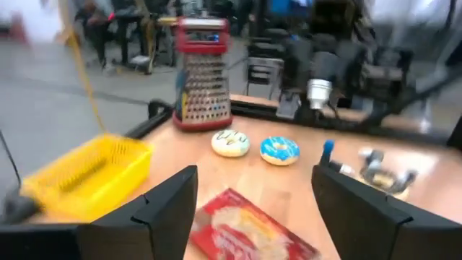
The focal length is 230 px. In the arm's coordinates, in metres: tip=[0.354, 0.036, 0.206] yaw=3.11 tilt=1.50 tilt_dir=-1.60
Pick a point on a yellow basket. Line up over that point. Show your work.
Yellow basket: at (81, 187)
Going straight down, the gripper lands: below the picture
Gap right in the picture: about -0.252 m
Gap up in the picture: about 0.212 m
Picture right, in the arm's axes = (cos(yaw), sin(yaw)) = (cos(3.11), sin(3.11)) = (-1.000, 0.032)
Picture up, in the arm's axes = (-sin(yaw), cos(yaw)) = (-0.032, -1.000)
Move = gap right * picture right + gap up * picture up = -0.252 * (-1.000, 0.032) + 0.212 * (-0.032, -1.000) = (0.245, -0.220) m
Target = tip + move = (0.354, 0.036) + (0.245, -0.220) = (0.599, -0.184) m
Length of the move = sqrt(0.245^2 + (-0.220)^2) = 0.329 m
Already lined up (within 0.02 m)? 0.329 >= 0.02, so no
